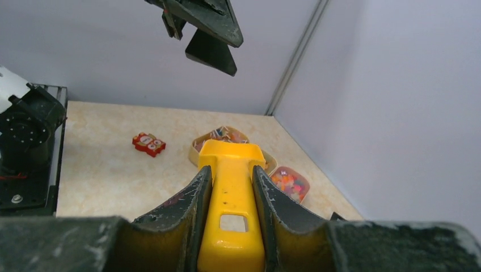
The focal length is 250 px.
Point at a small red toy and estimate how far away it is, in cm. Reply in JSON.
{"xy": [147, 144], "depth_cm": 59.1}
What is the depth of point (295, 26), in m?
0.86
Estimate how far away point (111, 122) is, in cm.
63.7
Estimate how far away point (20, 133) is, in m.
0.37
